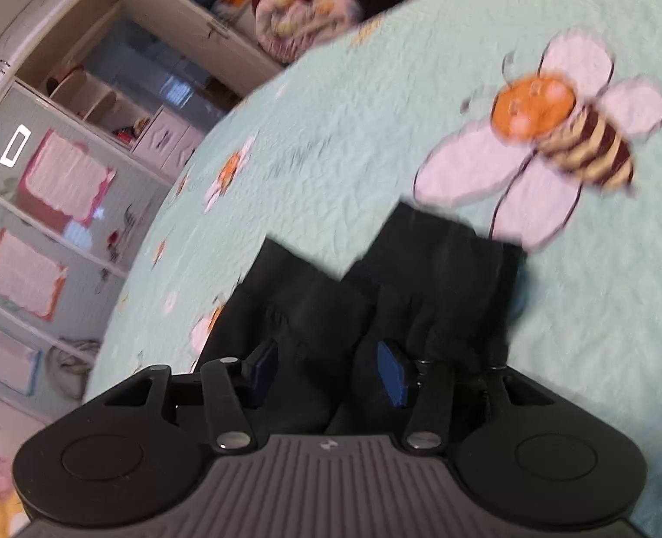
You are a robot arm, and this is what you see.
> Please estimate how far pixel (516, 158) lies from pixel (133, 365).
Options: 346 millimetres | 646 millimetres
646 millimetres
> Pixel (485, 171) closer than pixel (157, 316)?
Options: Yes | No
Yes
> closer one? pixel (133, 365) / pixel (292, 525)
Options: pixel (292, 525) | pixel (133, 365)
pixel (292, 525)
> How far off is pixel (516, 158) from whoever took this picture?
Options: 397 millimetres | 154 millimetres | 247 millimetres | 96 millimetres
154 millimetres
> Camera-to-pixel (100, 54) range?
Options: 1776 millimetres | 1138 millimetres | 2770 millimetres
1776 millimetres
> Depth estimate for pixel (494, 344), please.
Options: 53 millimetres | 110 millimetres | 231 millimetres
110 millimetres
